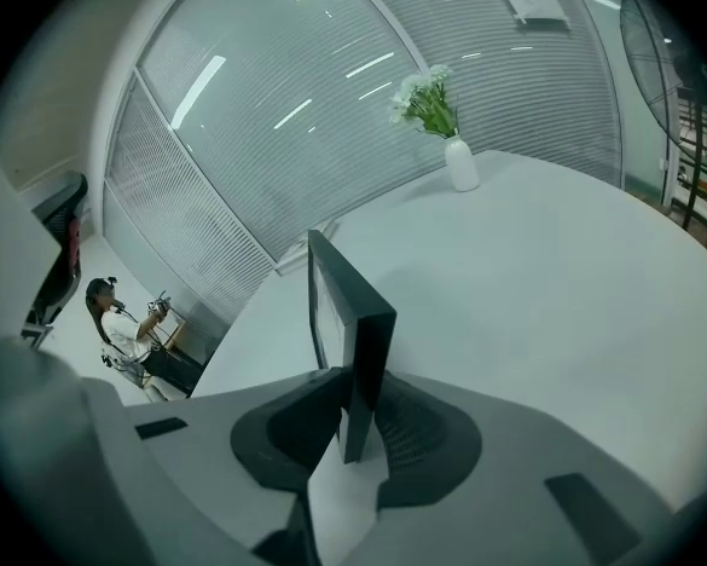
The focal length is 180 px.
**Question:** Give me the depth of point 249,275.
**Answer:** approximately 113.6 centimeters

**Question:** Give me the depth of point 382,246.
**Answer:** approximately 37.0 centimeters

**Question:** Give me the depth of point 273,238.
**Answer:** approximately 94.0 centimeters

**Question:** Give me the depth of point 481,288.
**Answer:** approximately 17.5 centimeters

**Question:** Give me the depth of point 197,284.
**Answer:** approximately 130.9 centimeters

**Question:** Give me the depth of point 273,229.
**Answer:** approximately 90.3 centimeters

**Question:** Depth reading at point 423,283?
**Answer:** approximately 23.2 centimeters

